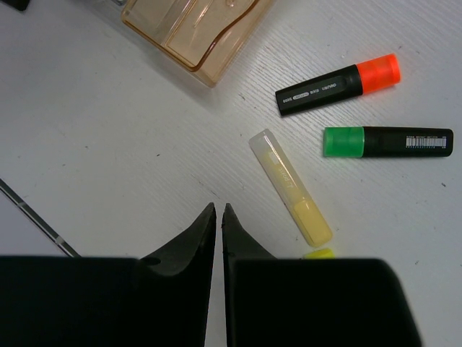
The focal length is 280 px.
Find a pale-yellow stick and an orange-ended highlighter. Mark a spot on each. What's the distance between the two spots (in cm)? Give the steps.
Pale-yellow stick: at (290, 185), depth ≈ 26.0 cm
Orange-ended highlighter: at (339, 84), depth ≈ 24.4 cm
Offset in the image plane ≈ 9.6 cm
Depth offset = 26.0 − 24.4 = 1.6 cm
Straight-line distance = √(offset in the image plane² + depth offset²) = √(9.6² + 1.6²) = 9.7 cm
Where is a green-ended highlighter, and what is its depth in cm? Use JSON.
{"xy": [390, 141], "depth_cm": 23.9}
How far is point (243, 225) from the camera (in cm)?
28.0
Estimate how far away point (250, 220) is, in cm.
27.9
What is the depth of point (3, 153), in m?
0.326
